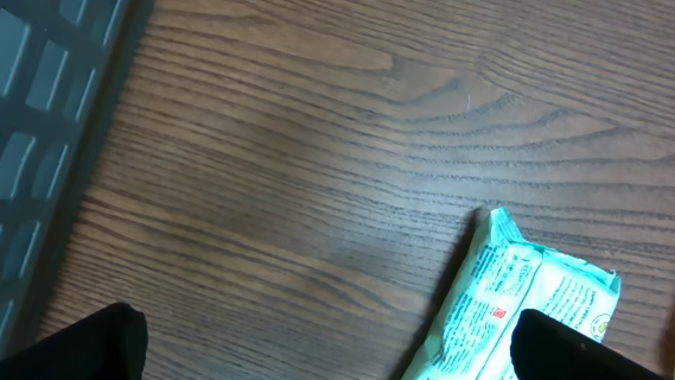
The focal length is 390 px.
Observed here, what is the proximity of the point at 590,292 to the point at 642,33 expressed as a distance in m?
0.153

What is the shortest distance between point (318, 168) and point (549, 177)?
0.129 m

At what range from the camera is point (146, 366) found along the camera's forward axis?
20.7cm

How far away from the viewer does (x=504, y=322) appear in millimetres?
187

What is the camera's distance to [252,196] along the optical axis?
0.702 feet

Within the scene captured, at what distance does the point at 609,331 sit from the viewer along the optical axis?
0.213 m

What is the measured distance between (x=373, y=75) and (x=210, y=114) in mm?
95

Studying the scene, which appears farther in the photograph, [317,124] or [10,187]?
[317,124]

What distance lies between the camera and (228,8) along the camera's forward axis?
0.220 metres

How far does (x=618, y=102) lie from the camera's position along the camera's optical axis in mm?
220

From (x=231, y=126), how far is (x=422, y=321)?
0.151 metres

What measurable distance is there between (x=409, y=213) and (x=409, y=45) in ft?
0.312

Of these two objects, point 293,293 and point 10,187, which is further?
point 293,293

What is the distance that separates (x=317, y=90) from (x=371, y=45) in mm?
41

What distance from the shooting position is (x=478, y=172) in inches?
8.53

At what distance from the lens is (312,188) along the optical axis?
215mm

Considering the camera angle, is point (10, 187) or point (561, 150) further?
point (561, 150)

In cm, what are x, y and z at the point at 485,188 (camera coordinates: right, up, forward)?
(8.2, 0.1, 21.6)

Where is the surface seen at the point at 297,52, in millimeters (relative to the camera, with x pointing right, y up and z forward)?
(-23, 78, 219)

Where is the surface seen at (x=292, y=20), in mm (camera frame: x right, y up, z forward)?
(-26, 97, 220)

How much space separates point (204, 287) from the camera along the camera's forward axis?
21.0 cm
